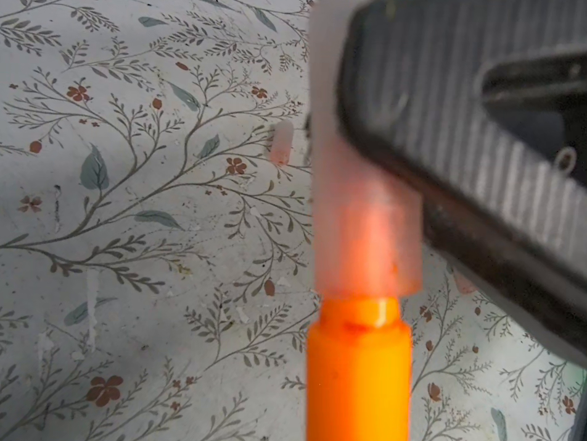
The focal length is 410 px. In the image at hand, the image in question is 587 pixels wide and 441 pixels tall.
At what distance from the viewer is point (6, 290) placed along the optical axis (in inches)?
8.38

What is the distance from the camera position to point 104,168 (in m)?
0.270

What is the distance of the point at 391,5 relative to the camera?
4.5cm

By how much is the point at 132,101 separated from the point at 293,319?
0.591 feet

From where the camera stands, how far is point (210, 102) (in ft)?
1.120

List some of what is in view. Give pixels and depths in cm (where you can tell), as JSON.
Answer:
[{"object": "orange pen", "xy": [359, 428], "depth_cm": 5.2}, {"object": "loose pale-pink cap", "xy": [282, 142], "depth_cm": 33.9}, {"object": "translucent pen cap", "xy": [362, 223]}]

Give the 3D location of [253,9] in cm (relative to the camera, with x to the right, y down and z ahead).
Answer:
(-3.7, -20.2, 44.5)

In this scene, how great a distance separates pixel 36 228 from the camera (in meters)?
0.235

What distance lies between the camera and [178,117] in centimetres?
31.8

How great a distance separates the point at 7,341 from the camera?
202 mm

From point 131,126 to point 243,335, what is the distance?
0.153 metres

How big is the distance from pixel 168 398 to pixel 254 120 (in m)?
0.212

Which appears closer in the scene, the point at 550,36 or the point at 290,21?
the point at 550,36

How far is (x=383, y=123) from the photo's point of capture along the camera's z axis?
45mm

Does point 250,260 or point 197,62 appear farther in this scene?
point 197,62

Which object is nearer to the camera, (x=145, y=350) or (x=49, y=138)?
(x=145, y=350)

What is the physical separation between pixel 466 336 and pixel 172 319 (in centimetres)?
22.0

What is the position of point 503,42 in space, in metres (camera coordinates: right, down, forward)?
(0.024, -0.019, 0.045)
